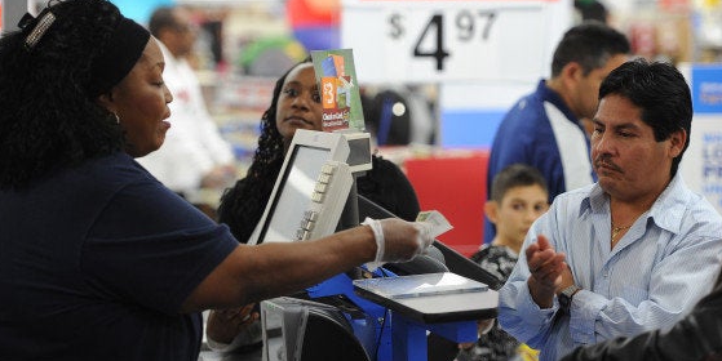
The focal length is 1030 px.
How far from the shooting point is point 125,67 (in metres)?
2.11

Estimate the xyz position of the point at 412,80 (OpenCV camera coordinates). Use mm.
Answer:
(255, -494, 5093)

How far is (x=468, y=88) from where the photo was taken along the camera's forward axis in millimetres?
5685

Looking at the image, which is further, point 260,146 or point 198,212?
point 260,146

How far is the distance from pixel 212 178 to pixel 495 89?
196 centimetres

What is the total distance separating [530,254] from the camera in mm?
2147

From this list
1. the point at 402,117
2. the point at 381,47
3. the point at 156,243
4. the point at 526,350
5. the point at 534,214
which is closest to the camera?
the point at 156,243

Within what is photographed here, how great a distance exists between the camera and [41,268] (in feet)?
6.42

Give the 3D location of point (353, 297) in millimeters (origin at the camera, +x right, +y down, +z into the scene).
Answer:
(-20, 297, 2626)

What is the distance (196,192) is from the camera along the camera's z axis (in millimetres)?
6604

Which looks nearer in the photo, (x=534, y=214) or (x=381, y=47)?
(x=534, y=214)

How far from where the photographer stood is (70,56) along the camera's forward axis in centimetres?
204

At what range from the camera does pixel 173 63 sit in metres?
6.60

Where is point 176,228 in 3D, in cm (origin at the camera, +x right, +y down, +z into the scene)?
(-35, 9, 195)

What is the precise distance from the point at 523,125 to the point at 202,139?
310 centimetres

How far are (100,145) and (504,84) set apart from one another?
12.5 feet

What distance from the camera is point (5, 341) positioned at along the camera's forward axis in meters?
2.01

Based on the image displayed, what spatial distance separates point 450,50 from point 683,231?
2.96 meters

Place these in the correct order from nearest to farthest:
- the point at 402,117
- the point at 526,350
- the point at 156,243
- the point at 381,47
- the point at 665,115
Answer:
the point at 156,243, the point at 665,115, the point at 526,350, the point at 381,47, the point at 402,117

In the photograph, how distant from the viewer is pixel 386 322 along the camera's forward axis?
2709 mm

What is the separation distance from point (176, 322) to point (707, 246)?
1.13m

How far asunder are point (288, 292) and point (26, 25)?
30.7 inches

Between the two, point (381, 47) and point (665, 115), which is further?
point (381, 47)
